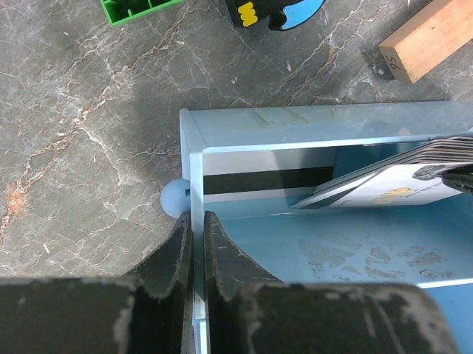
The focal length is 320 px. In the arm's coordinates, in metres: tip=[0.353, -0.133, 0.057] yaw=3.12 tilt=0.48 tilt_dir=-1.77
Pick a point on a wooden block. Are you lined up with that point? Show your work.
Wooden block: at (439, 33)
Going straight down, the gripper lands at: (192, 178)
Error right in the picture: about 0.123 m
Error up in the picture: about 0.079 m
Picture right, in the arm's axes = (cos(yaw), sin(yaw)) = (cos(3.12), sin(3.12)) = (-1.000, 0.022)
Picture up, in the arm's axes = (-sin(yaw), cos(yaw)) = (-0.022, -1.000)
Move = error right * picture right + error up * picture up = 0.123 * (-1.000, 0.022) + 0.079 * (-0.022, -1.000) = (-0.125, -0.076) m
New position = tip + move = (0.353, -0.133) + (-0.125, -0.076) = (0.228, -0.209) m
Length of the move = sqrt((-0.125)^2 + (-0.076)^2) = 0.146 m
Lined up (within 0.02 m)? 0.146 >= 0.02, so no
